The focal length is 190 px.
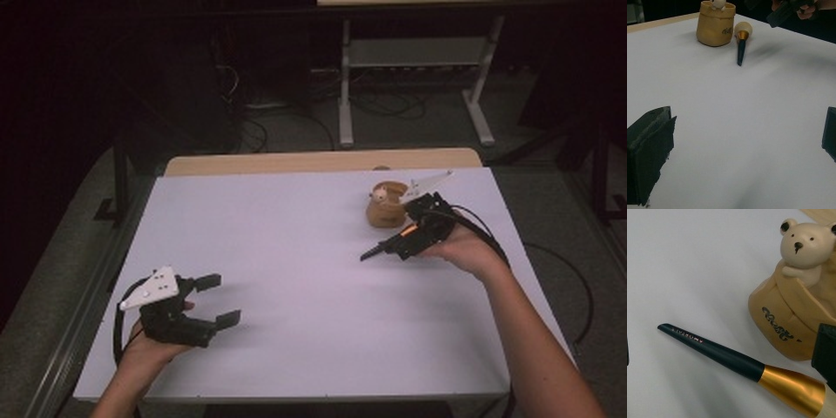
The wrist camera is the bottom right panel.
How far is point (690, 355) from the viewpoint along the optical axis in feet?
0.548

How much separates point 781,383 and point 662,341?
0.350ft

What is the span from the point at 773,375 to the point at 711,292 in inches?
3.96

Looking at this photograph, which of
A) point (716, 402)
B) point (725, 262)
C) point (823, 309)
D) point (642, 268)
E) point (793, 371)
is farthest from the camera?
point (725, 262)

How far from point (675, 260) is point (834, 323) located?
0.552 feet

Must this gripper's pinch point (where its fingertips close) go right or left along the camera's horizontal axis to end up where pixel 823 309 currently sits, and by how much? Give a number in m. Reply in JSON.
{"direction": "right", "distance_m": 0.062}

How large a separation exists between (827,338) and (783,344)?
8.0cm

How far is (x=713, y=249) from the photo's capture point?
0.749ft

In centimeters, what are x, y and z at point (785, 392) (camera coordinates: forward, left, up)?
(15.4, -4.0, -6.1)

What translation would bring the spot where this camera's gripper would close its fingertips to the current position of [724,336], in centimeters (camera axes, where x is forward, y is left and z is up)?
(6.8, -0.3, -1.5)

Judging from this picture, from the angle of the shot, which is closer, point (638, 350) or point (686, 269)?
point (638, 350)

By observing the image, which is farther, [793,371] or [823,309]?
[793,371]

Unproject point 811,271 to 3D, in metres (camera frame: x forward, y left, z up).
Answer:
(0.124, -0.048, 0.026)

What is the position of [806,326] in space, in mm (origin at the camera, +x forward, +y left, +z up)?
(135, -49, -8)

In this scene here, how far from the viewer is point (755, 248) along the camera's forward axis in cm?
23.9

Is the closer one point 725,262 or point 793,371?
point 793,371

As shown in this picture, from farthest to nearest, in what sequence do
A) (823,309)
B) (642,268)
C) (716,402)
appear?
(642,268) > (716,402) > (823,309)

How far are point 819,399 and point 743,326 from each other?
0.271 ft

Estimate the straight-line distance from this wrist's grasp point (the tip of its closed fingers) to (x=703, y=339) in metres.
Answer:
0.057

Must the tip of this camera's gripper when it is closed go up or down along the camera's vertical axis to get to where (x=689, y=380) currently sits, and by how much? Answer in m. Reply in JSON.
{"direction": "down", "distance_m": 0.051}

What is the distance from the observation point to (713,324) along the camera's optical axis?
0.184m

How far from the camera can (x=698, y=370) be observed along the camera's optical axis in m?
0.162

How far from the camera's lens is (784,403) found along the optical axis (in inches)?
6.43

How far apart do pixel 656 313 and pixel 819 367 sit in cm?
14.5

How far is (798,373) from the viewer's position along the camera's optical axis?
159 millimetres

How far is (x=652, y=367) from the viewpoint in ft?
0.513

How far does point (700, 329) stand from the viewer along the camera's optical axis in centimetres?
18.0
